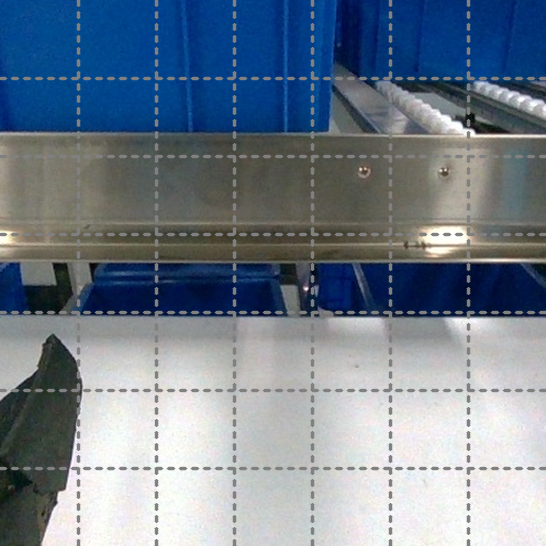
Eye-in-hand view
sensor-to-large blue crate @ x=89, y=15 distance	38 centimeters
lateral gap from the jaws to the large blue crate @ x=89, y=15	Left: 13 centimeters
